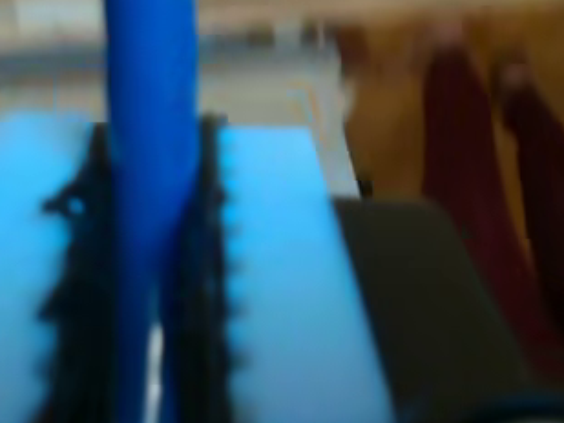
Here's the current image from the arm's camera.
How far away does pixel 318,361 sit from the point where this was shot (millimetres)? No need to be exact. Answer in a sentence.
Answer:
That's 76 mm.
How far away does pixel 323,340 sit from the point where this was shot (millimetres)? No need to be exact. Answer in a sentence.
Answer:
That's 78 mm.
How far away does pixel 298,412 sit from the point where this was shot (millimetres)? No need to be exact. Answer in a sentence.
Answer:
That's 71 mm.
How far away does pixel 555,17 sit from the point where this was shot (millimetres)? No need to be exact. Answer in a sentence.
Answer:
That's 2146 mm.
